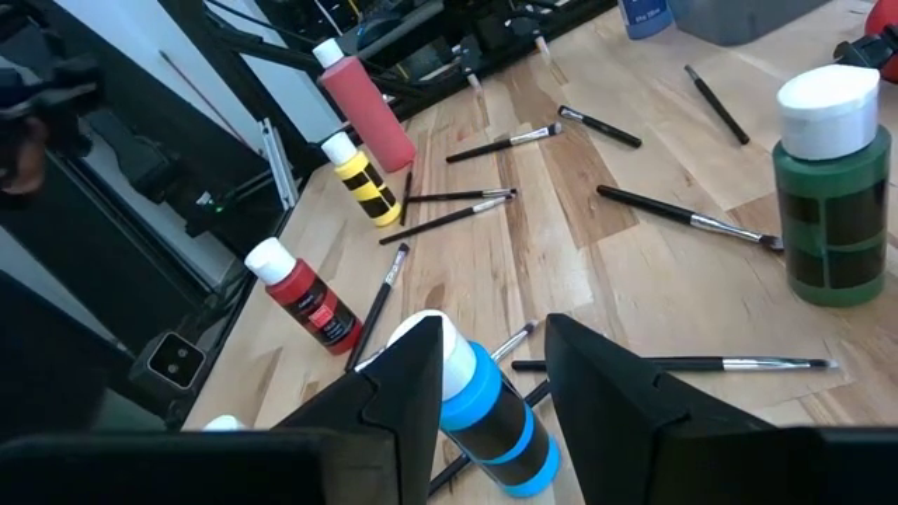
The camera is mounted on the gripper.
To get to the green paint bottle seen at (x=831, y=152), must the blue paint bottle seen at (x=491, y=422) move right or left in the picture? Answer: right
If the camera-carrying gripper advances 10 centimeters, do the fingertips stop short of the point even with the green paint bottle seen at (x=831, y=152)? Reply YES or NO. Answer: NO
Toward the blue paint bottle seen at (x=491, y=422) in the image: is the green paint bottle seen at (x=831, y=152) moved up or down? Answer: down
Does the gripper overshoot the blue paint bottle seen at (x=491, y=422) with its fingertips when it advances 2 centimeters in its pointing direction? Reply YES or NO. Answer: NO
